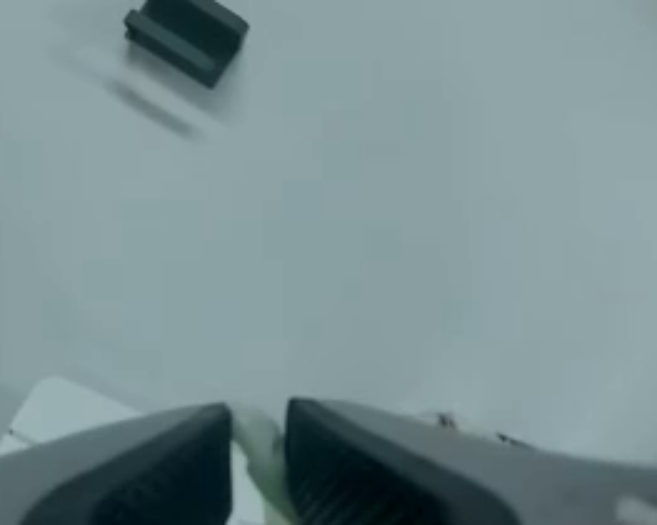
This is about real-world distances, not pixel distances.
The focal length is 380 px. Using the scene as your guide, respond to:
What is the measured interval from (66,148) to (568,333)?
1.216 metres

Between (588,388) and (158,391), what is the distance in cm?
119.8

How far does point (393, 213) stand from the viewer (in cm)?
70.0

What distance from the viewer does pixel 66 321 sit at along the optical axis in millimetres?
573

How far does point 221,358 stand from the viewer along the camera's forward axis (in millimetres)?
682

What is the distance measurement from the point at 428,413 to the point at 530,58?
810 millimetres

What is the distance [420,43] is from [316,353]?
2.021ft

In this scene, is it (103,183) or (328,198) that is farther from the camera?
(328,198)

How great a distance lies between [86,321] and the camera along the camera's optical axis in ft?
1.917

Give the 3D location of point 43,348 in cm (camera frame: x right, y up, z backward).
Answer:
(-51.8, -17.6, -57.3)

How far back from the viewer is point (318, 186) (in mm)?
642

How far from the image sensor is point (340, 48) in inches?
23.01

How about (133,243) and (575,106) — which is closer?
(133,243)

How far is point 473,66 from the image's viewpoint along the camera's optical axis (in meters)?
0.666

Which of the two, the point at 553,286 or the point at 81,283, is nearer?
the point at 81,283

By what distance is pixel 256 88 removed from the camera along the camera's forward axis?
1.848 feet

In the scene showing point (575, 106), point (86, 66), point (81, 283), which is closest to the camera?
point (86, 66)

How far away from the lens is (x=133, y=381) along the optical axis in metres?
0.644

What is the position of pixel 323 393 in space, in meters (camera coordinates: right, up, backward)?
(-0.006, -0.272, -0.773)

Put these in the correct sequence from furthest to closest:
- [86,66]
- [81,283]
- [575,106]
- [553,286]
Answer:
[553,286]
[575,106]
[81,283]
[86,66]

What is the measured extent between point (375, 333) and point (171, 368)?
404mm

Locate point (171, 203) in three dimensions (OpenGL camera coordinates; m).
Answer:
(-0.257, 0.095, -0.575)

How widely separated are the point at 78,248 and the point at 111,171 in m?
0.148
